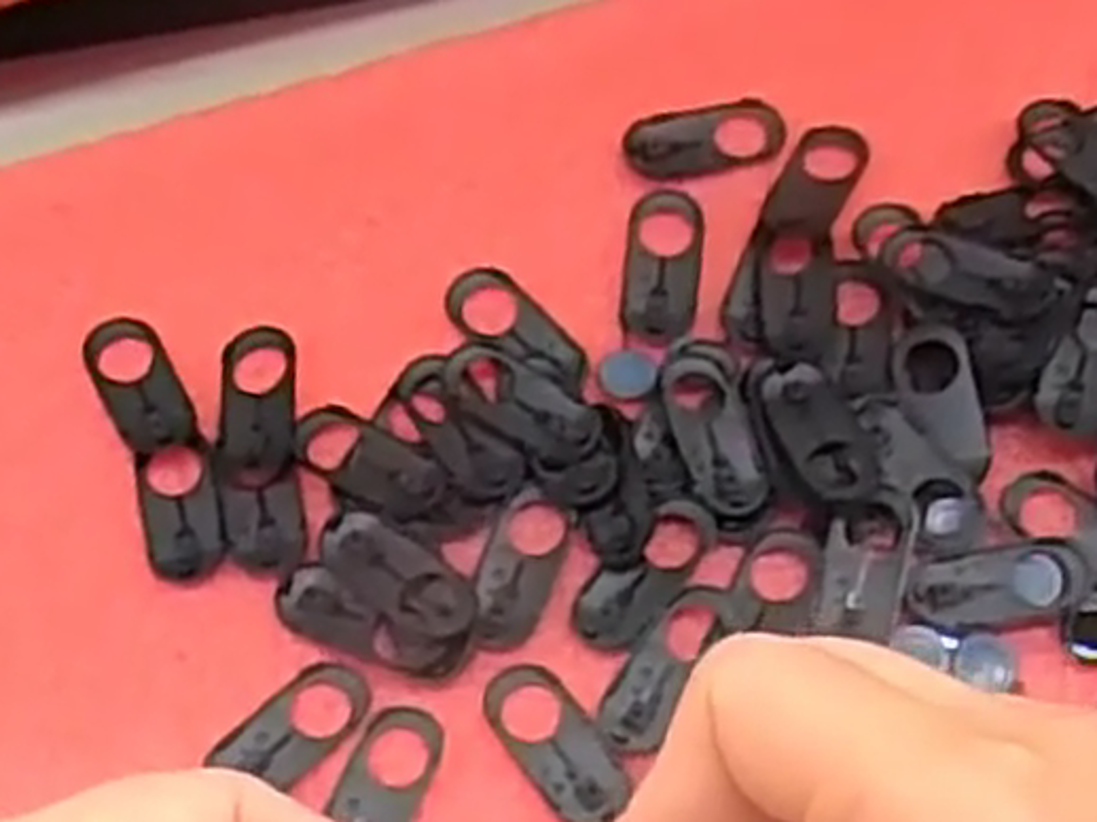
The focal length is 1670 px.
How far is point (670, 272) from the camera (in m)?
0.316
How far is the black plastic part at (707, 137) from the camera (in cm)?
32.5
